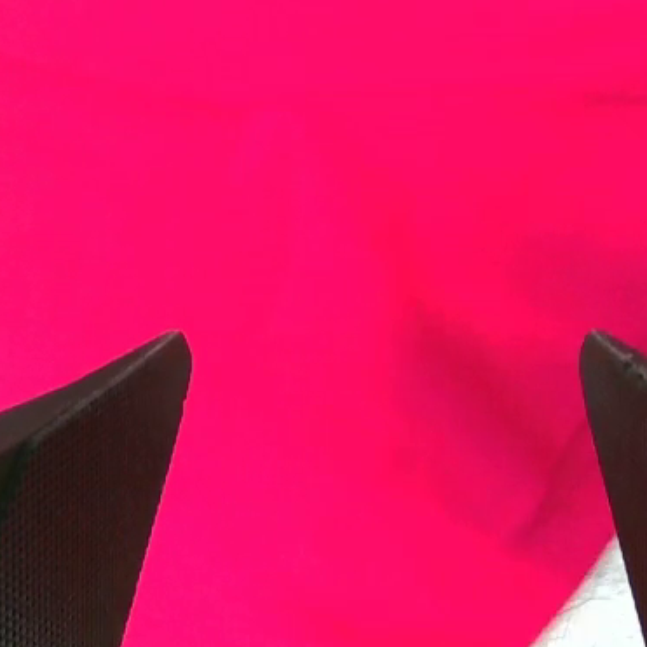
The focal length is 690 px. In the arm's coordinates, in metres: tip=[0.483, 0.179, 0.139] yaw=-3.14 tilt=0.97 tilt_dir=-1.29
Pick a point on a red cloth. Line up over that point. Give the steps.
Red cloth: pixel (382, 147)
Going straight down, the gripper lands at: (505, 322)
Error right in the image ≈ -0.050 m
Error up in the image ≈ 0.071 m
Image right, in the arm's axes = (cos(yaw), sin(yaw)) = (cos(-3.14), sin(-3.14)) = (-1.000, -0.002)
Image up, in the arm's axes = (-sin(yaw), cos(yaw)) = (0.002, -1.000)
Move = error right × image right + error up × image up = -0.050 × (-1.000, -0.002) + 0.071 × (0.002, -1.000) = (0.050, -0.071) m
Goal = tip + move = (0.483, 0.179) + (0.050, -0.071) = (0.533, 0.108) m
Length of the move = √(0.050² + (-0.071)²) = 0.087 m
Lined up already (within 0.02 m)? 0.087 ≥ 0.02, so no
